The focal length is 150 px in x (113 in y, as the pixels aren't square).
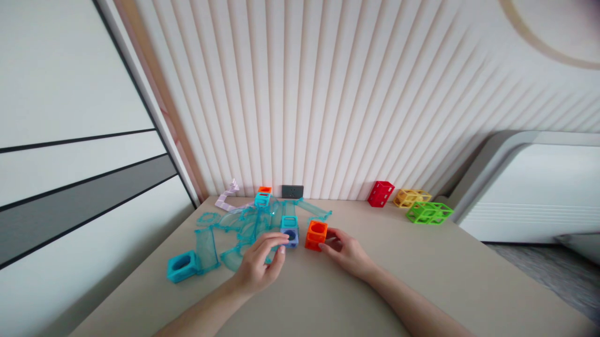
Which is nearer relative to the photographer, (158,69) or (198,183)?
(158,69)

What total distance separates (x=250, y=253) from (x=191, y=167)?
0.473 metres

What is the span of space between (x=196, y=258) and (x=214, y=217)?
158mm

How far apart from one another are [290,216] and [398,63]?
0.597 m

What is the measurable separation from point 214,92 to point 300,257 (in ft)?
2.050

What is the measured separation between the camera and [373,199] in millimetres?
583

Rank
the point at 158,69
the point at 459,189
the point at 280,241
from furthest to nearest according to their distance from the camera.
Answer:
the point at 459,189
the point at 158,69
the point at 280,241

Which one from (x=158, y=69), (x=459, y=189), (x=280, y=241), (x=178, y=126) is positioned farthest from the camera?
(x=459, y=189)

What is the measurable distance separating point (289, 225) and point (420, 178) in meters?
0.552

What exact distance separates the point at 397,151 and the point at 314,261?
1.656 feet

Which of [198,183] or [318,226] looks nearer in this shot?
[318,226]

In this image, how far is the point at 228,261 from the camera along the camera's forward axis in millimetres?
356

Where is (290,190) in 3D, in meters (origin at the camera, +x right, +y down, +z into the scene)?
(-0.021, 0.148, 0.604)

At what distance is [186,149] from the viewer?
508 mm

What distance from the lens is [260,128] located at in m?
0.456

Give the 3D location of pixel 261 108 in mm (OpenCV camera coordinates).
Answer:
(-98, -211, 418)

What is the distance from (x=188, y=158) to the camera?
53.2cm

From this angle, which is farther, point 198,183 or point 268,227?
point 198,183

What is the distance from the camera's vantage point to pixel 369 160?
1.694 ft

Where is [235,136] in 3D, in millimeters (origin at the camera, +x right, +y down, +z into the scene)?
(-198, -117, 475)

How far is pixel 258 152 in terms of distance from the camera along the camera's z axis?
508 mm

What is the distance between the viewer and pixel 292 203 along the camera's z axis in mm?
585

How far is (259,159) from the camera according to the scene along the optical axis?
52.7cm
